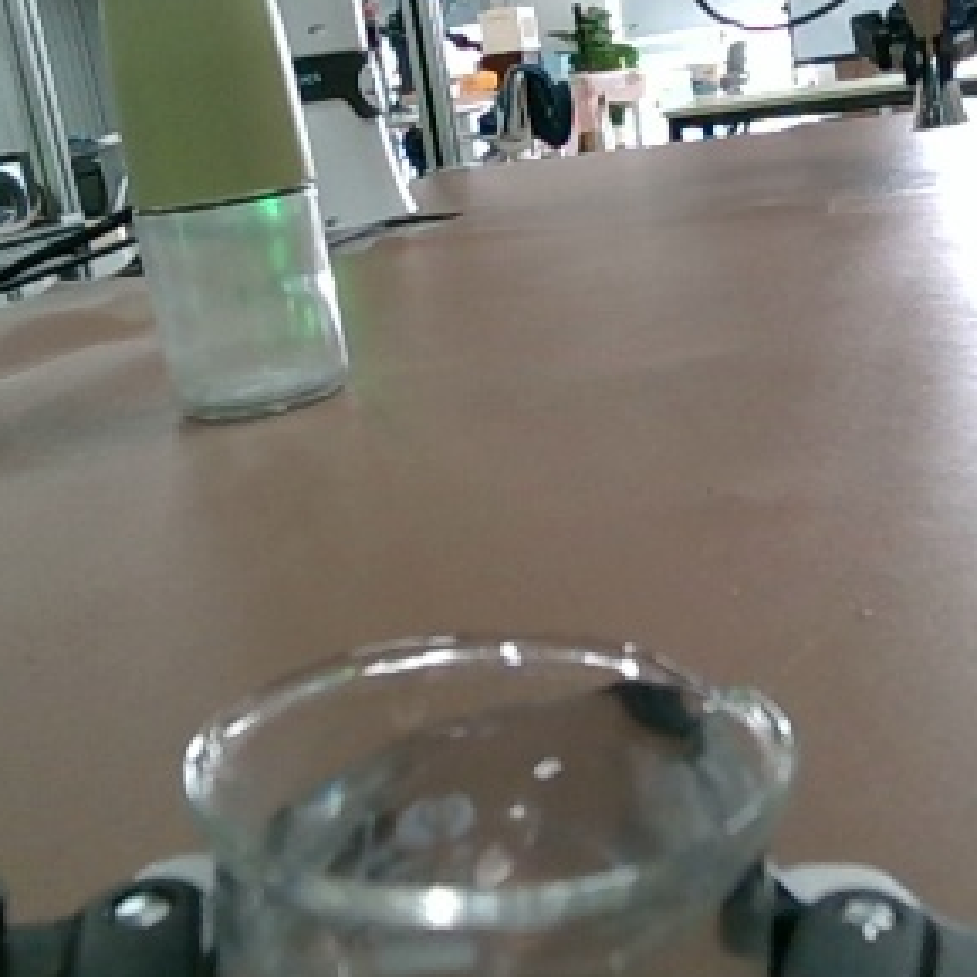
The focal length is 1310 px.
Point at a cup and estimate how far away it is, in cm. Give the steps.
Position in the image: (495, 904)
Endpoints: (218, 885), (769, 885)
Size in pixels = 769 - 218 = 551 px
Physical size ≈ 5.0 cm
Depth = focal length × physical size / size in pixels = 1310 × 5.0 / 551 = 11.9 cm
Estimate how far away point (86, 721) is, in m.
0.26
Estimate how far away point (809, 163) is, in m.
1.16
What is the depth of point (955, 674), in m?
0.23
